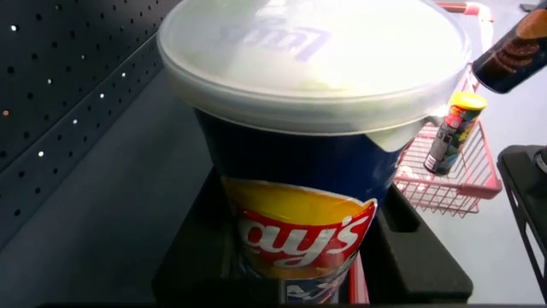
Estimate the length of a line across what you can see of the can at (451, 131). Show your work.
Physical size ≈ 20.3 cm
Opposite edges: (430, 171), (473, 93)
Size in pixels = √((473 - 430)² + (171 - 93)²) = 89 px
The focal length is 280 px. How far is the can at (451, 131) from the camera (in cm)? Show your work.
Depth = focal length · physical size / size in pixels = 280 · 20.3 / 89 = 63.9 cm
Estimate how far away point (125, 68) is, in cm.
40.1
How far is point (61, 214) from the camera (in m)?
0.273
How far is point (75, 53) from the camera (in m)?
0.316
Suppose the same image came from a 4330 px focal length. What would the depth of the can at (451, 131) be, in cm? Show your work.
Depth = focal length · physical size / size in pixels = 4330 · 20.3 / 89 = 987.6 cm
